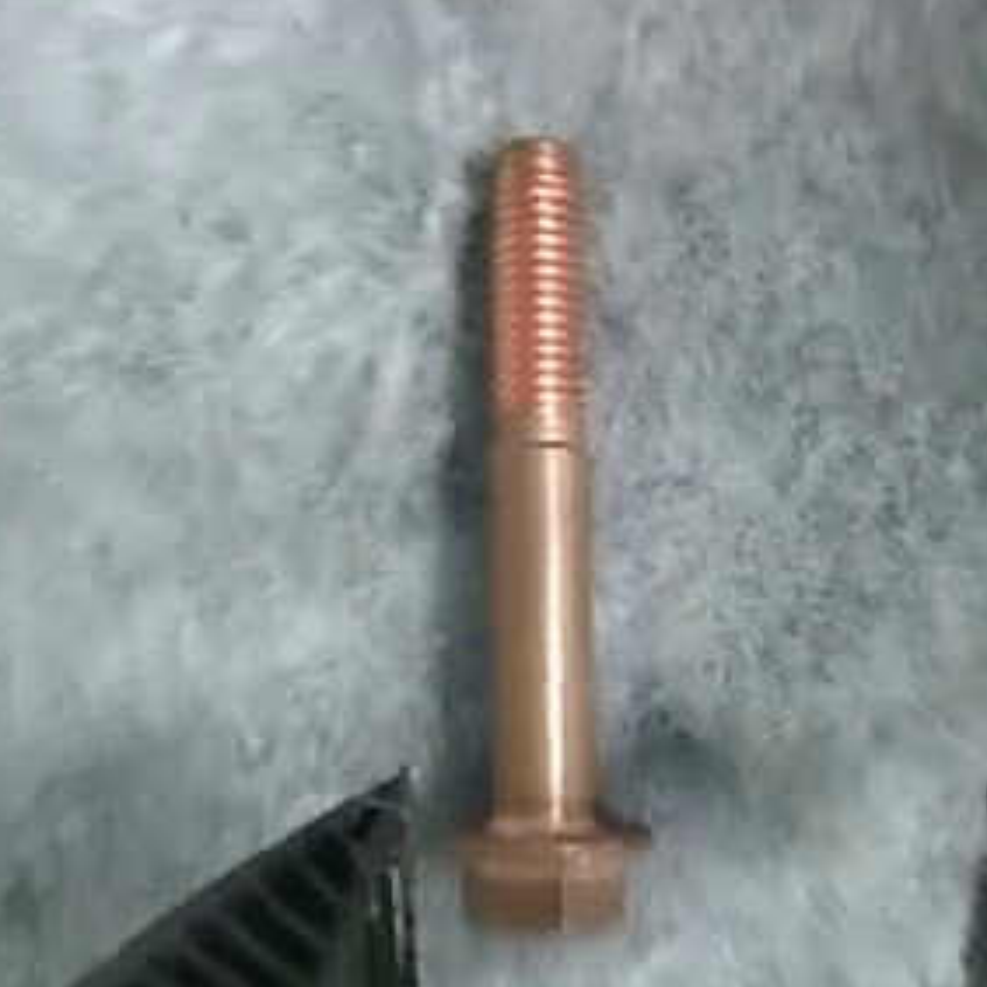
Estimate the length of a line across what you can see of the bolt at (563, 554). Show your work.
True size ≈ 6.9 cm
Edge pixels: (550, 927), (577, 168)
Apparent size = √((577 - 550)² + (927 - 168)²) = 759 px
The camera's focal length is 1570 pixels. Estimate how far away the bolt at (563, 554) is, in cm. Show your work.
Depth = focal length × true size / apparent size = 1570 × 6.9 / 759 = 14.3 cm
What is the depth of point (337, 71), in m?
0.157
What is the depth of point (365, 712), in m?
0.155
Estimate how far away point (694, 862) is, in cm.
15.1
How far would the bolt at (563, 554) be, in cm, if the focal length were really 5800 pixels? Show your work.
Depth = focal length × true size / apparent size = 5800 × 6.9 / 759 = 52.7 cm
